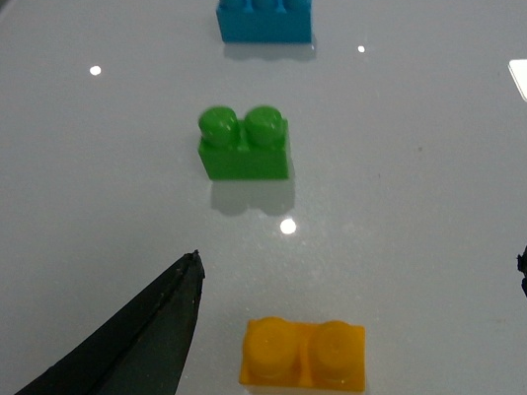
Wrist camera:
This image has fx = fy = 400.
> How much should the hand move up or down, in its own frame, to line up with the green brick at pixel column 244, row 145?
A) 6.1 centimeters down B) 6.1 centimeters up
A
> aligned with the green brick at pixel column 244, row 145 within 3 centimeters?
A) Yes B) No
B
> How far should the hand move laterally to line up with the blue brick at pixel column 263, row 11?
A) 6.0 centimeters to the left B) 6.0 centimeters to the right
A
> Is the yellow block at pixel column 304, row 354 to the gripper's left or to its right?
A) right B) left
B
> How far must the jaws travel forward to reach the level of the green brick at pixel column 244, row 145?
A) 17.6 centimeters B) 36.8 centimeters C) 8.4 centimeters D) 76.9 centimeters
A
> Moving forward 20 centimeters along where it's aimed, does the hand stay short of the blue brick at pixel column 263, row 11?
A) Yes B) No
A
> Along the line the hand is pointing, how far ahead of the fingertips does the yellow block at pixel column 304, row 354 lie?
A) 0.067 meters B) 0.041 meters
B
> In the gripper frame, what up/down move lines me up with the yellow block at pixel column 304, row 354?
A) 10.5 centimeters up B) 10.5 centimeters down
B
